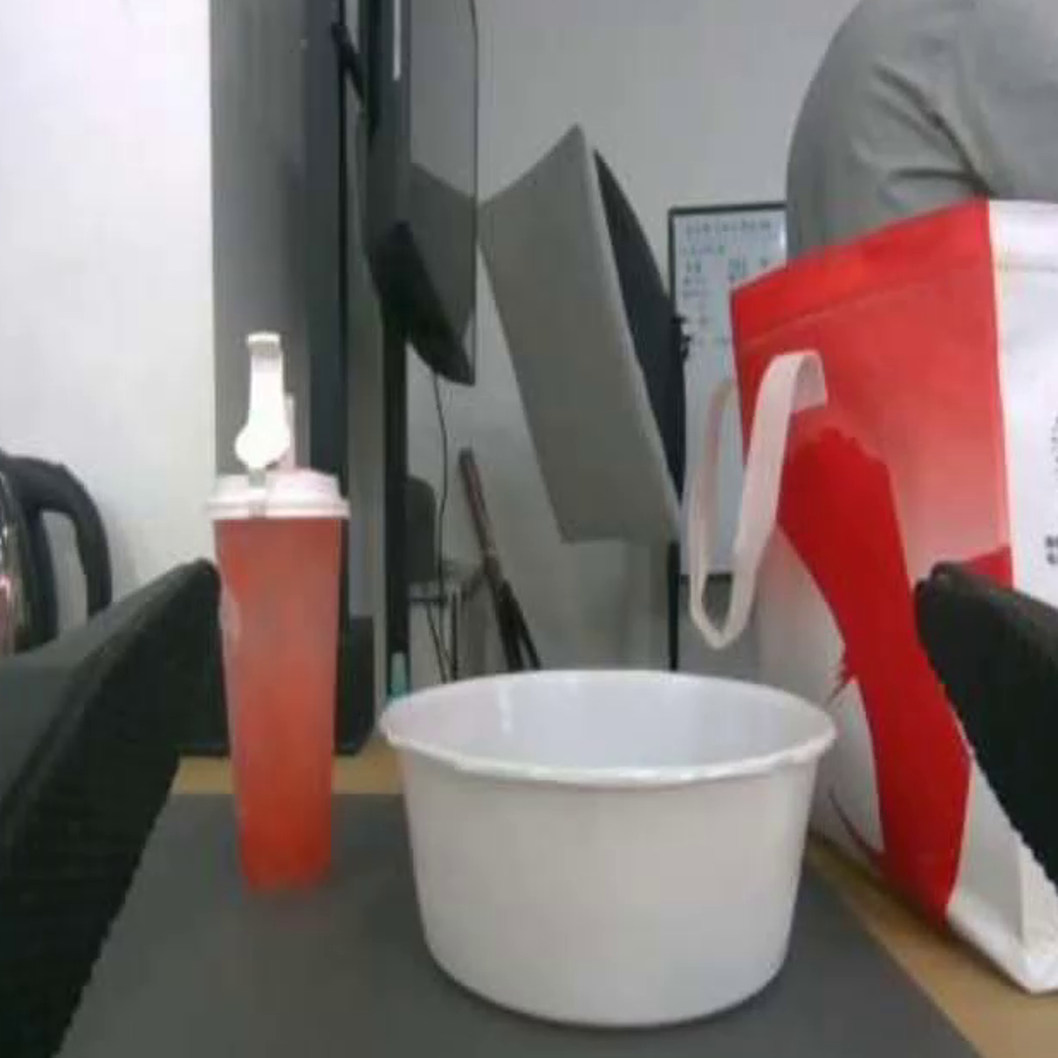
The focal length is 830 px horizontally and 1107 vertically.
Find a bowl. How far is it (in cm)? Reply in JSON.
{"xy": [609, 847], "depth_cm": 31.6}
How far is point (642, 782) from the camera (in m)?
0.301
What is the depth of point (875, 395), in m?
0.400
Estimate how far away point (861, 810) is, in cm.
45.7
